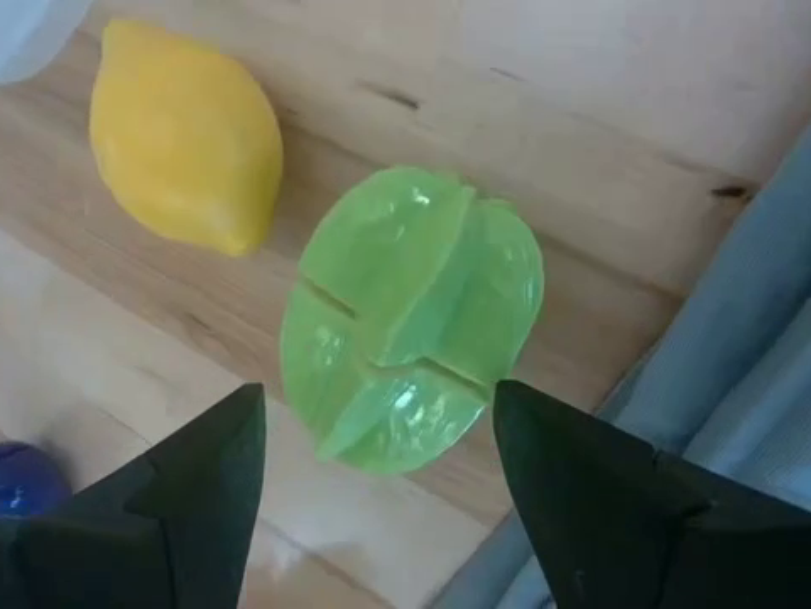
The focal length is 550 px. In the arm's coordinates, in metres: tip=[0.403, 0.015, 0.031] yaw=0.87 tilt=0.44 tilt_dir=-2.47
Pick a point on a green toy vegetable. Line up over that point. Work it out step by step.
Green toy vegetable: pixel (416, 296)
Spot straight below the gripper: (384, 400)
Error right in the image ≈ 0.006 m
Error up in the image ≈ 0.022 m
Image right, in the arm's axes = (cos(yaw), sin(yaw)) = (cos(0.87), sin(0.87)) = (0.645, 0.764)
Image up, in the arm's axes = (-sin(yaw), cos(yaw)) = (-0.764, 0.645)
Move = error right × image right + error up × image up = 0.006 × (0.645, 0.764) + 0.022 × (-0.764, 0.645) = (-0.013, 0.019) m
Target = tip + move = (0.403, 0.015) + (-0.013, 0.019) = (0.390, 0.034) m
Distance to move = √((-0.013)² + 0.019²) = 0.023 m
Lined up before the move (within 0.02 m)? 0.023 ≥ 0.02, so no
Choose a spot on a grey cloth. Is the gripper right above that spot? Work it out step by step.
Grey cloth: pixel (742, 396)
Spot straight below the gripper: (384, 400)
Error right in the image ≈ 0.066 m
Error up in the image ≈ 0.001 m
Image right, in the arm's axes = (cos(yaw), sin(yaw)) = (cos(0.87), sin(0.87)) = (0.645, 0.764)
Image up, in the arm's axes = (-sin(yaw), cos(yaw)) = (-0.764, 0.645)
Move = error right × image right + error up × image up = 0.066 × (0.645, 0.764) + 0.001 × (-0.764, 0.645) = (0.042, 0.051) m
Target = tip + move = (0.403, 0.015) + (0.042, 0.051) = (0.445, 0.066) m
Distance to move = √(0.042² + 0.051²) = 0.066 m
Lined up (within 0.02 m)? 0.066 ≥ 0.02, so no
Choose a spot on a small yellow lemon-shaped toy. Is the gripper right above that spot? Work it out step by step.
Small yellow lemon-shaped toy: pixel (186, 142)
Spot straight below the gripper: (384, 400)
Error right in the image ≈ -0.047 m
Error up in the image ≈ 0.049 m
Image right, in the arm's axes = (cos(yaw), sin(yaw)) = (cos(0.87), sin(0.87)) = (0.645, 0.764)
Image up, in the arm's axes = (-sin(yaw), cos(yaw)) = (-0.764, 0.645)
Move = error right × image right + error up × image up = -0.047 × (0.645, 0.764) + 0.049 × (-0.764, 0.645) = (-0.068, -0.004) m
Target = tip + move = (0.403, 0.015) + (-0.068, -0.004) = (0.335, 0.011) m
Distance to move = √((-0.068)² + (-0.004)²) = 0.068 m
Lined up (within 0.02 m)? 0.068 ≥ 0.02, so no
